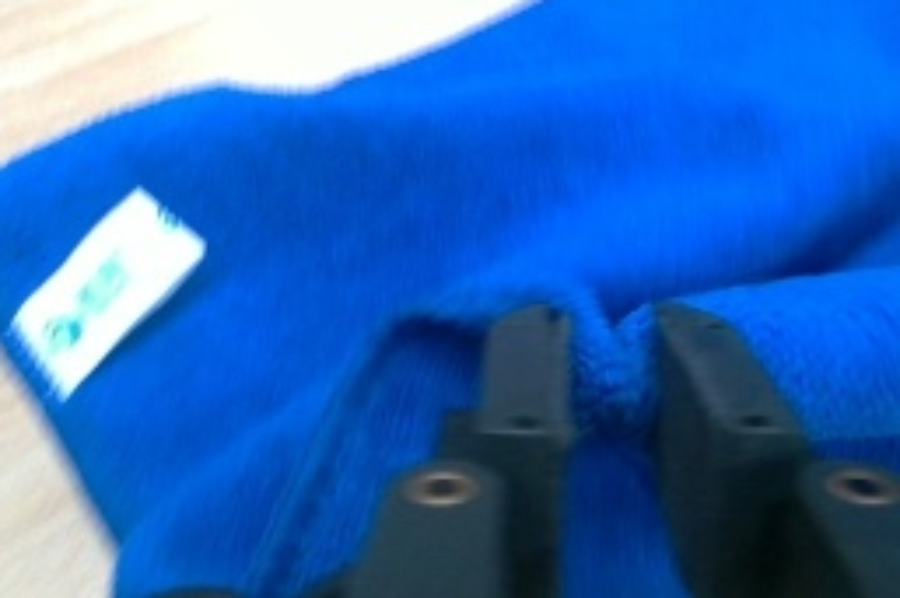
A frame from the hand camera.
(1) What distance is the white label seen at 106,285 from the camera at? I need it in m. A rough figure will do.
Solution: About 0.13m
